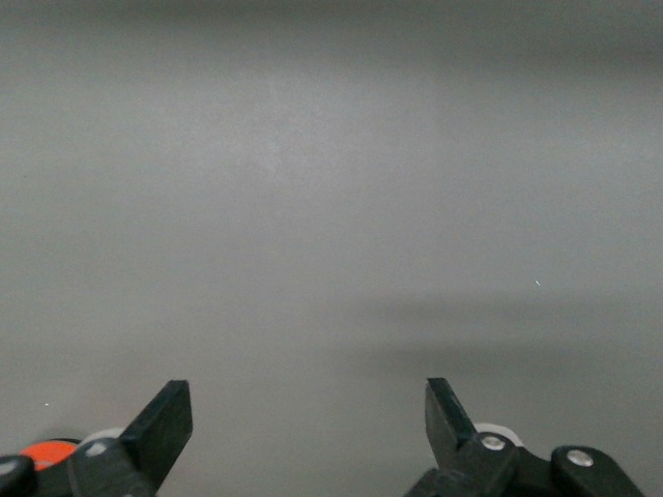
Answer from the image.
The camera sees pixel x=77, y=252 at a depth of 56.5 cm.
The camera sees pixel x=502, y=76 at a depth of 50.1 cm.
The camera sees pixel x=335, y=189 at a depth of 53.1 cm.
The camera sees pixel x=93, y=74 at a depth of 53.4 cm.
The camera sees pixel x=483, y=364 at a depth of 54.5 cm.
